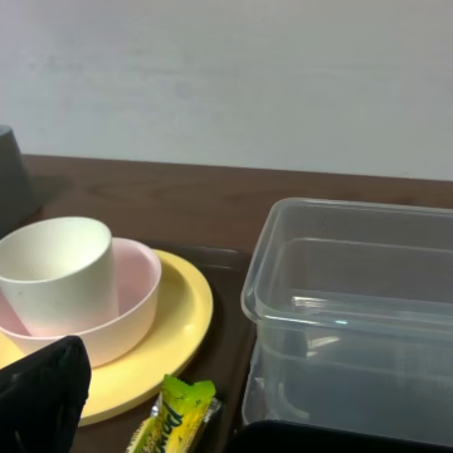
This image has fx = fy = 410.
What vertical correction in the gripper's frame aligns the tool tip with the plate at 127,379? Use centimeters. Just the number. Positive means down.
14.4

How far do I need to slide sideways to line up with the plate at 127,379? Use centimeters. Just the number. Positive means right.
-11.0

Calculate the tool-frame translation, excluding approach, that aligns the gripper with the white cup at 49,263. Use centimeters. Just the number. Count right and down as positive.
[-16.9, 7.5]

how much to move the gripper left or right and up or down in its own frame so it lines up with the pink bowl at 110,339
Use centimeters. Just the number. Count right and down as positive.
[-12.1, 11.6]

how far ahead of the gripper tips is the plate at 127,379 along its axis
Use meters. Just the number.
0.141

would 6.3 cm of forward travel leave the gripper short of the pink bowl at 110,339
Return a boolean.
True

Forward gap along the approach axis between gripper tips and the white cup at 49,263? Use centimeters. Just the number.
18.0

